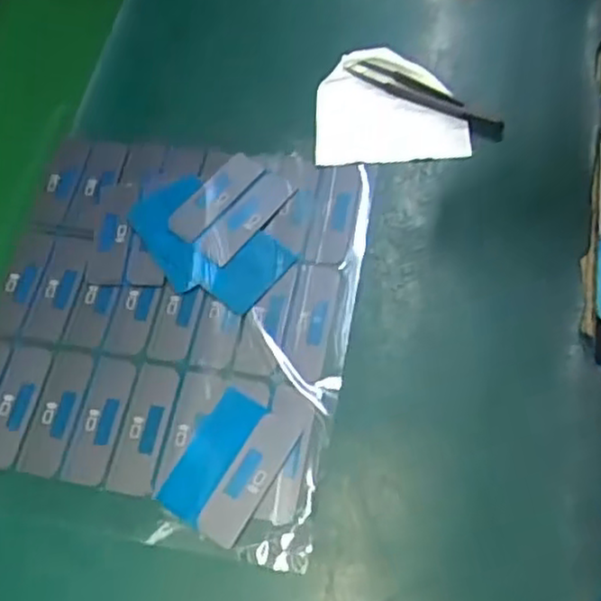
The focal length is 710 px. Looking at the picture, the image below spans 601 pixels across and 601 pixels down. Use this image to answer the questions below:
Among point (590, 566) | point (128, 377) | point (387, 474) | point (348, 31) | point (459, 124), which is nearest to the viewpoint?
point (590, 566)

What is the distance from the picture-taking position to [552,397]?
14.46 inches

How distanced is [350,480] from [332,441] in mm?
22

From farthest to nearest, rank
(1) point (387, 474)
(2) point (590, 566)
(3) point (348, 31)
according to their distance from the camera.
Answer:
(3) point (348, 31) > (1) point (387, 474) > (2) point (590, 566)

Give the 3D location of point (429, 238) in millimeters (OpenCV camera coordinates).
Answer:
(78, -38, 428)

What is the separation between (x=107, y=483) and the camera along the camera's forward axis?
14.93 inches

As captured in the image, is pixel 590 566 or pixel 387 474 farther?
pixel 387 474

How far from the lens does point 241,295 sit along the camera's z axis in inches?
16.49

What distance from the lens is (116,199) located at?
17.89 inches

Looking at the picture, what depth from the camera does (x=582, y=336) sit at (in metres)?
0.38

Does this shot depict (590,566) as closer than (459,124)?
Yes

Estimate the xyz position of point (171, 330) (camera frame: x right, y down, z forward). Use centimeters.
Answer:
(-7.5, 1.7, 41.4)

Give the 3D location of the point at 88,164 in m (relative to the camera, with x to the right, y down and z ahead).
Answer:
(-0.140, -0.090, 0.471)

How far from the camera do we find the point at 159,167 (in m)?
0.46

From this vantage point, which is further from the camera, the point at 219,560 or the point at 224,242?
the point at 224,242

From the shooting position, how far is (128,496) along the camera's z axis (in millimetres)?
375

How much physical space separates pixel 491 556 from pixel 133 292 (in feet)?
0.81

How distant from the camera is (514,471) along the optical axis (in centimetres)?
35.5

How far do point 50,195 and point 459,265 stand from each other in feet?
0.89

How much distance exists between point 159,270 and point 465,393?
0.19 m

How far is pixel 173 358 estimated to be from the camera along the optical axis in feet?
1.33

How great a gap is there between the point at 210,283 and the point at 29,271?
119mm

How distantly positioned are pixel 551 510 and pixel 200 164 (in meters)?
0.29
